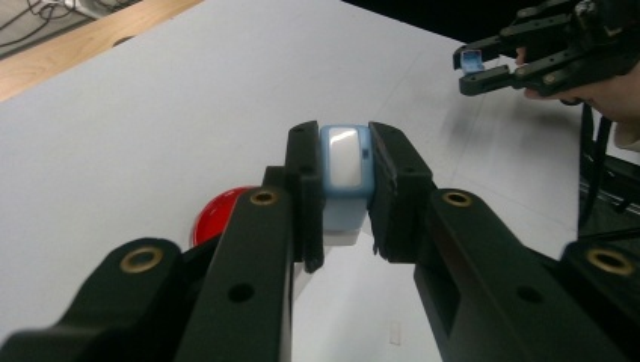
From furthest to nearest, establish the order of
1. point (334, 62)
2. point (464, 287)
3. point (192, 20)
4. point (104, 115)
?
point (192, 20), point (334, 62), point (104, 115), point (464, 287)

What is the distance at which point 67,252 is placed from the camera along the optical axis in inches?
8.75

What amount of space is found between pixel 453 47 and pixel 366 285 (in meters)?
0.362

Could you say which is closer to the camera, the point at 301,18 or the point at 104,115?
the point at 104,115

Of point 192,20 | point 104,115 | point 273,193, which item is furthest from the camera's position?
point 192,20

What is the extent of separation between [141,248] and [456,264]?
6.2cm

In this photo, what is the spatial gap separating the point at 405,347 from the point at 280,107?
242mm

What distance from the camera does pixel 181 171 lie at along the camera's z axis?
27.5 cm

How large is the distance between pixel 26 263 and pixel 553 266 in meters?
0.287

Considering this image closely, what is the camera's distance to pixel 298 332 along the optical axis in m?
0.203

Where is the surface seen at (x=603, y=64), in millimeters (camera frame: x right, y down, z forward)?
(219, -90, 249)

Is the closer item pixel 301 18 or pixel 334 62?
pixel 334 62

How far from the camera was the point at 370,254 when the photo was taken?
0.791 ft

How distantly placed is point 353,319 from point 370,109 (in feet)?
0.709

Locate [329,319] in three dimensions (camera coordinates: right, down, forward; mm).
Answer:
(7, 89, 210)

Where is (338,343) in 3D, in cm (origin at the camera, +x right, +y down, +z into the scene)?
(1.3, 10.1, 20.1)

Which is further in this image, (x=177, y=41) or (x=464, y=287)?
(x=177, y=41)

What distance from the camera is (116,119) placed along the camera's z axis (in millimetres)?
307

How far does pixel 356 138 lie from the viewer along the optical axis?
0.345 ft

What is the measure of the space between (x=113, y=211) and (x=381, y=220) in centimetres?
23.0

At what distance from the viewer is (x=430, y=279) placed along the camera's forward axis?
8.1 centimetres

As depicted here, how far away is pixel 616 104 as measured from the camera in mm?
283

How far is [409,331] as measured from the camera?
0.209 m
